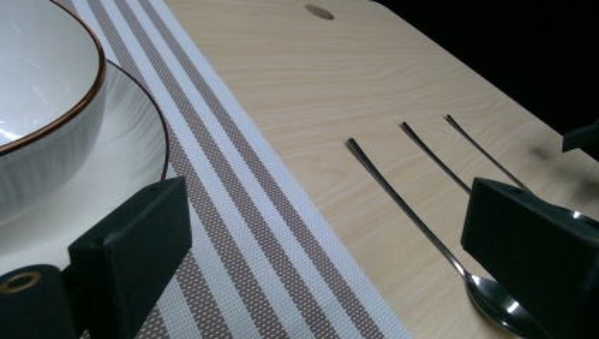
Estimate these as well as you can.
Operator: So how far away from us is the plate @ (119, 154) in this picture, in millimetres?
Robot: 163 millimetres
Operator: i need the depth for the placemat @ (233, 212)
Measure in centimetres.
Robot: 18 centimetres
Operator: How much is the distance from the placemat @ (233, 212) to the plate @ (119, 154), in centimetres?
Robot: 7 centimetres
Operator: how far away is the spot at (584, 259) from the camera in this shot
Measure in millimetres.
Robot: 60 millimetres
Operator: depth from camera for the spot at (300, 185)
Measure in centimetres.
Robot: 21 centimetres
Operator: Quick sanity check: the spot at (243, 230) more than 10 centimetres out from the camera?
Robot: yep
